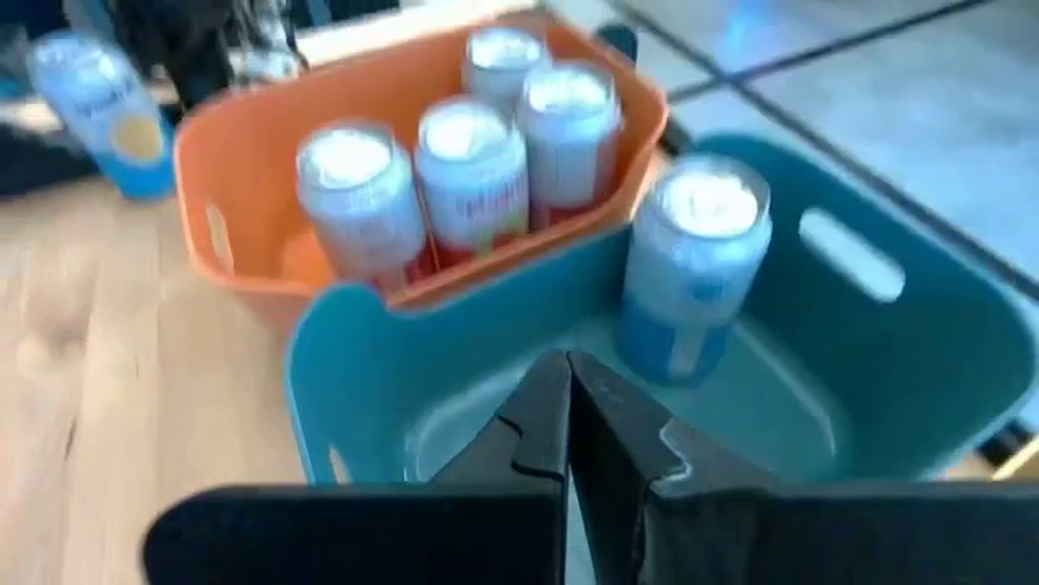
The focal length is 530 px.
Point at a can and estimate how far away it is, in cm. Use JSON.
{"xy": [702, 228], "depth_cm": 24.9}
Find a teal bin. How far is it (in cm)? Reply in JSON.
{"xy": [864, 384], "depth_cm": 29.1}
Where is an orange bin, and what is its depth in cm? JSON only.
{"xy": [254, 251], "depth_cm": 38.1}
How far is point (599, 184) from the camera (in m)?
0.345
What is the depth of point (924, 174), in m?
1.710
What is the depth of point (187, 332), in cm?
37.5
